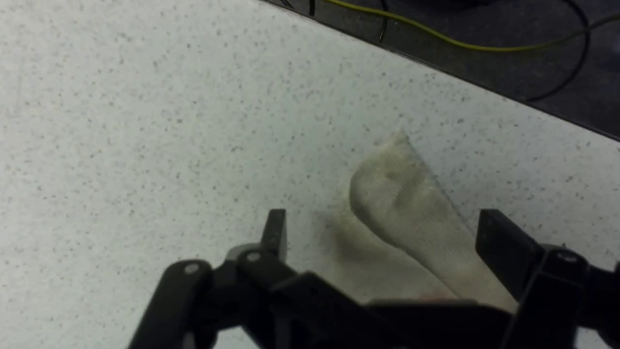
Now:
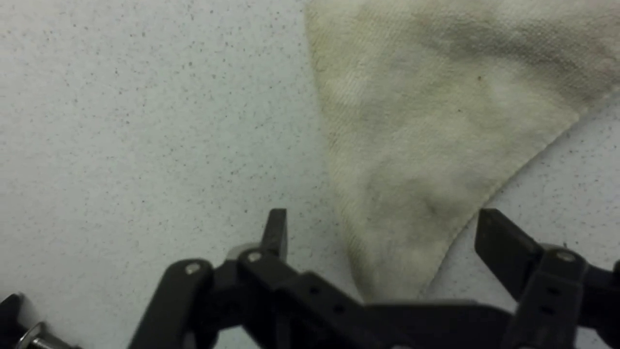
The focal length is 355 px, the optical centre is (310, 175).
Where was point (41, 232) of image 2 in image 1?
out of view
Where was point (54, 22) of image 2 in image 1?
out of view
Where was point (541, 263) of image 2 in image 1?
on the gripper
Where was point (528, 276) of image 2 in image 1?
on the gripper
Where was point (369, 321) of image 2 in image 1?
on the gripper
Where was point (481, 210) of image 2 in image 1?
on the gripper
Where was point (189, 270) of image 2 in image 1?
on the gripper
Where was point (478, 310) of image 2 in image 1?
on the gripper
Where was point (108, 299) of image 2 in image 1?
out of view
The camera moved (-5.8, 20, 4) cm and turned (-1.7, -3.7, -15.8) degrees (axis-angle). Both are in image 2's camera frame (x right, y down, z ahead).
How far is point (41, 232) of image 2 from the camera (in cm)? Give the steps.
In image 1: out of view, so can't triangulate
Estimated depth ≈ 30.1 cm
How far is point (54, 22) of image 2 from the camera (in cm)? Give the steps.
In image 1: out of view, so can't triangulate
Estimated depth ≈ 23.9 cm
